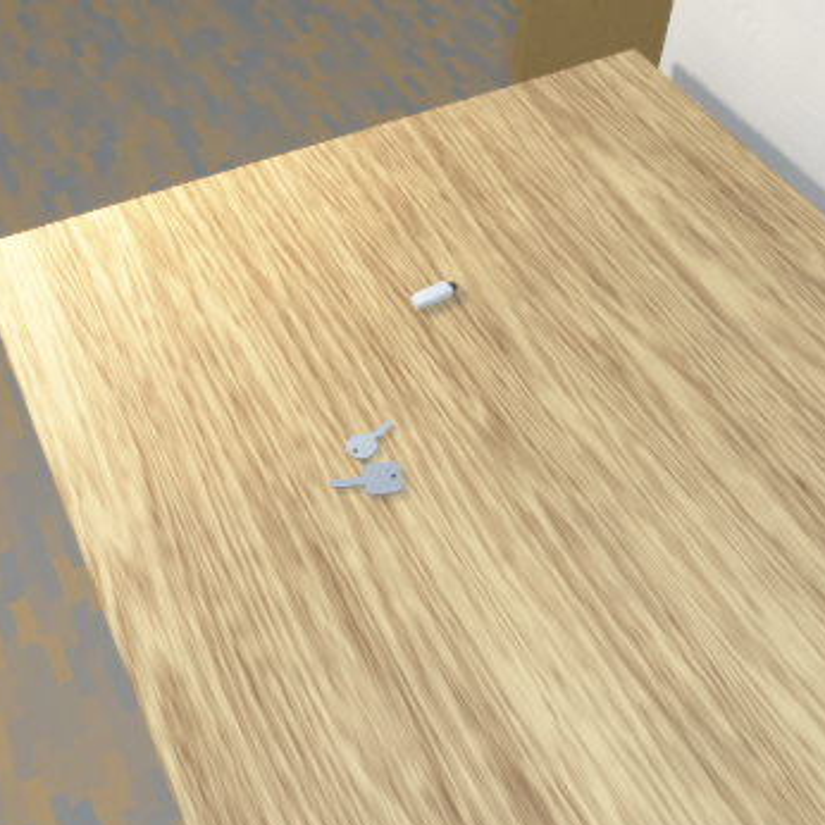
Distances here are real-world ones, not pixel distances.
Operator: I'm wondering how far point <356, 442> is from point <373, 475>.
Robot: 32 millimeters
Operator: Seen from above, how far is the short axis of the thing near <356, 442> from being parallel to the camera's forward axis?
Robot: 46°
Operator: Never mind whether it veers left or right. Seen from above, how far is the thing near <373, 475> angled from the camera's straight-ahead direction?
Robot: 82°
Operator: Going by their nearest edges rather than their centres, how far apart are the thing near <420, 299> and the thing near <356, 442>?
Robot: 115 millimeters
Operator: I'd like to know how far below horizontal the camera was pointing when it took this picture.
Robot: 51°
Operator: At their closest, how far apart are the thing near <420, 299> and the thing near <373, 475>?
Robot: 151 millimeters
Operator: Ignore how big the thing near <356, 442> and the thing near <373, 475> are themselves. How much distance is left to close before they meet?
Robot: 6 millimeters
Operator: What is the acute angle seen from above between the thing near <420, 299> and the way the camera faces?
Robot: 57°
